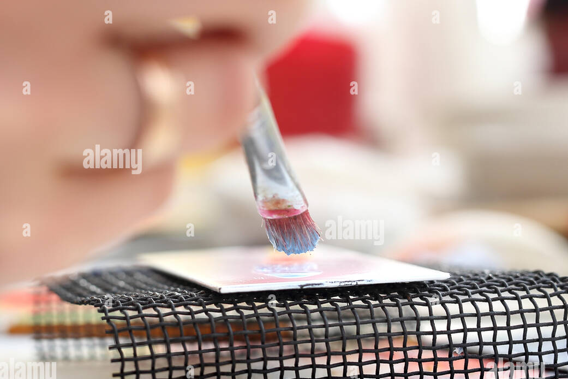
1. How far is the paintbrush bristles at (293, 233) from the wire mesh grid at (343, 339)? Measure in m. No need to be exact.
0.02
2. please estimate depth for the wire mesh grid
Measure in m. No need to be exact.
0.16
